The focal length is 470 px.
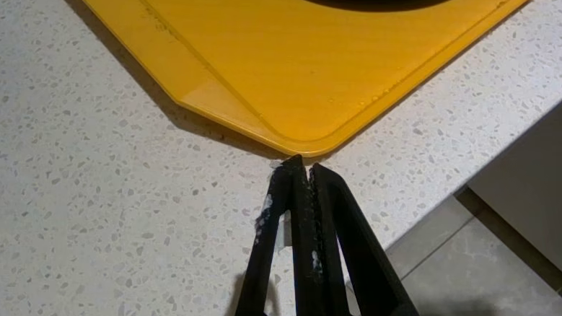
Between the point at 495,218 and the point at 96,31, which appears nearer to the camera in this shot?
the point at 96,31

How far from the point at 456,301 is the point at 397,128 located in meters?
0.909

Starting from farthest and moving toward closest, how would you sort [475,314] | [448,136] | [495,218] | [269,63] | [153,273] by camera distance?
[495,218], [475,314], [269,63], [448,136], [153,273]

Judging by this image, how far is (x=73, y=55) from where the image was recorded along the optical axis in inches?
11.69

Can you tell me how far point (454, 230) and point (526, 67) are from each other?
0.905 meters

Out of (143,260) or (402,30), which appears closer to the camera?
(143,260)

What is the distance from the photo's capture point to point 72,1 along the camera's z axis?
12.58 inches

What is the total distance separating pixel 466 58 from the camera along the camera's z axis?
11.77 inches

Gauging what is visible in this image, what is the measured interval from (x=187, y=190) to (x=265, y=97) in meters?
0.072

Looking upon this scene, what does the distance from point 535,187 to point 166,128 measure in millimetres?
863

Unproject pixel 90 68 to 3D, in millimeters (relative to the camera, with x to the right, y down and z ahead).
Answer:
(-118, -55, 292)

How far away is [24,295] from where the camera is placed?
22.2cm

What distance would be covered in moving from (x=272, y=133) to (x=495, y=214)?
40.50 inches

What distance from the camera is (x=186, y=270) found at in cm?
22.9

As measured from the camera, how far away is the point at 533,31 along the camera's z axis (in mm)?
311

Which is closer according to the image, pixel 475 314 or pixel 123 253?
pixel 123 253

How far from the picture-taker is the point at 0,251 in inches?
9.17

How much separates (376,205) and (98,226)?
0.480 feet

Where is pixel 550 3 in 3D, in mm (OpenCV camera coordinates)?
(178, -101, 323)

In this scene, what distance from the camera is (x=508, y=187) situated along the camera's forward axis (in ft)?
3.240

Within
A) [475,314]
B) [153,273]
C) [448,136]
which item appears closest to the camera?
[153,273]

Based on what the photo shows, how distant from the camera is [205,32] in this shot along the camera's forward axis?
11.90 inches

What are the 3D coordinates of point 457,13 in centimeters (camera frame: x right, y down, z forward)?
(11.3, -9.3, 31.4)
